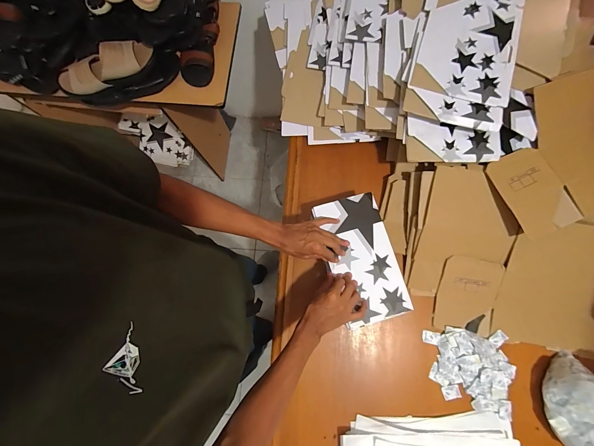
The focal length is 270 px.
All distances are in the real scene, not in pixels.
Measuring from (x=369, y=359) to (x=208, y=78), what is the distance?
0.947 m

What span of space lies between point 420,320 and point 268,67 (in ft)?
4.341

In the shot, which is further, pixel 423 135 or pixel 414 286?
pixel 414 286

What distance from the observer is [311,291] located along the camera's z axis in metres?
0.694

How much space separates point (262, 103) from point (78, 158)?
4.982ft

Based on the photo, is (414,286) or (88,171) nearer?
(88,171)

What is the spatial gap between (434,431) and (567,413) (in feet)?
0.909

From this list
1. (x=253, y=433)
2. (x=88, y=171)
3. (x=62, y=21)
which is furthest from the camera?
(x=62, y=21)

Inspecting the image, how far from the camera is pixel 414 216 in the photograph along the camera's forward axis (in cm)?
67.4

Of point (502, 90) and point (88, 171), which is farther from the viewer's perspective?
point (502, 90)

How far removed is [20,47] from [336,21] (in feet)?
3.213

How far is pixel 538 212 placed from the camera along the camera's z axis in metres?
0.599

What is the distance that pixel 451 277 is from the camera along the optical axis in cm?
67.1

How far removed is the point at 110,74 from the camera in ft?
2.622

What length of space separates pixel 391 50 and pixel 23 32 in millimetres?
1079

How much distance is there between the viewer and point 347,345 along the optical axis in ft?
2.176

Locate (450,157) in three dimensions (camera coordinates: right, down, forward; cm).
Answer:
(34.6, -14.7, 61.3)

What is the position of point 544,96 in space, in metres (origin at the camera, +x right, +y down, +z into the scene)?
(0.571, -0.291, 0.624)

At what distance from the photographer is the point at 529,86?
0.627m

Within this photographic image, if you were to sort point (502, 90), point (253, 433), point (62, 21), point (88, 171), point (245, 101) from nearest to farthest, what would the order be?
point (88, 171), point (253, 433), point (502, 90), point (62, 21), point (245, 101)

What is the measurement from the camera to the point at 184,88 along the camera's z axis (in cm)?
87.7

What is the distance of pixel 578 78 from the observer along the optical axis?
0.635 m

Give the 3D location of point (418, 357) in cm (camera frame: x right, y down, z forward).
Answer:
(29.8, 32.9, 66.6)
